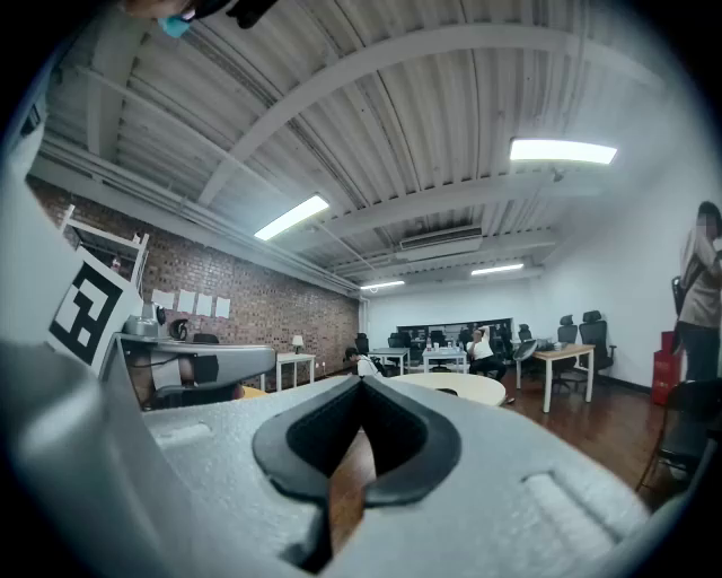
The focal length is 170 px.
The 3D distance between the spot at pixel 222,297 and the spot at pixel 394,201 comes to 2.88 metres.
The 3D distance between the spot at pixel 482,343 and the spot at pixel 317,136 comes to 4.14 metres.
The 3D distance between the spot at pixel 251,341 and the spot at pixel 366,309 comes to 3.97 metres.
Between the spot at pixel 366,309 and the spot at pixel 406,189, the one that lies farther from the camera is the spot at pixel 366,309.
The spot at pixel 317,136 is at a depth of 1.30 metres.
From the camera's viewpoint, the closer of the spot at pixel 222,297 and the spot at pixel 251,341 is the spot at pixel 222,297.
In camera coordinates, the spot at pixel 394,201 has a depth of 2.18 metres.
